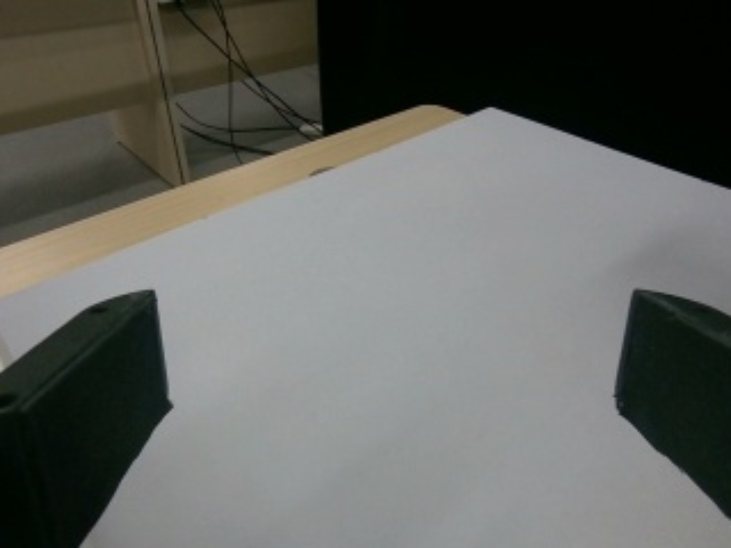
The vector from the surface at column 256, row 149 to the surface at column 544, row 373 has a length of 181.5 cm.
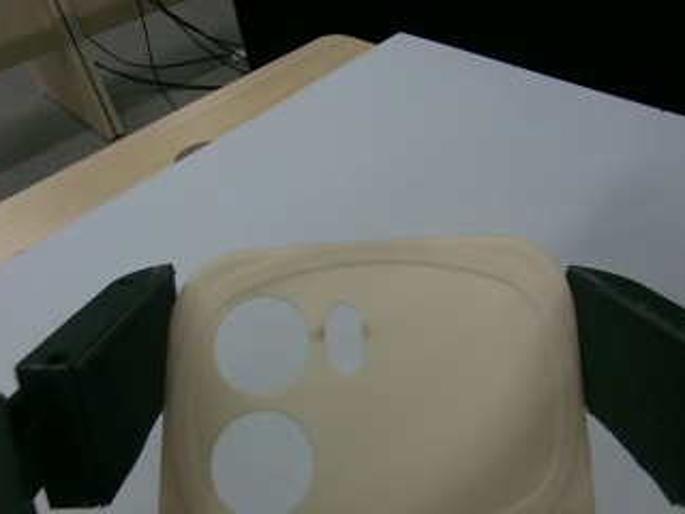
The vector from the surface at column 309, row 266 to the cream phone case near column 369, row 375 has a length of 2.2 cm.
